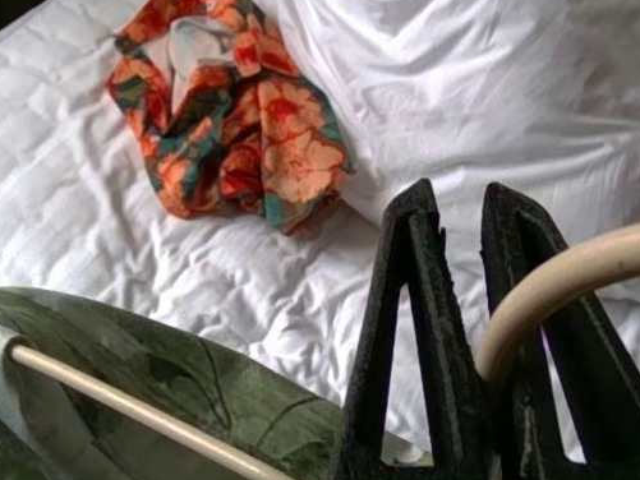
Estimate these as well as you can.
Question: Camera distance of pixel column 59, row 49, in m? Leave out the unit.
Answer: 1.203

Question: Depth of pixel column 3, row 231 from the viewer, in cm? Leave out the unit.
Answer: 99.7

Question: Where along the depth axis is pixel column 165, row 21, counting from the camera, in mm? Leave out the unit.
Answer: 1179

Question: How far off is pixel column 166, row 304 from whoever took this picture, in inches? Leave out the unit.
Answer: 38.0

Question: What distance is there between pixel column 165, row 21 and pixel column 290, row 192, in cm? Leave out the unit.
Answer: 36.7

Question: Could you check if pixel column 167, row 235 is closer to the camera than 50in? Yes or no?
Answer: Yes.

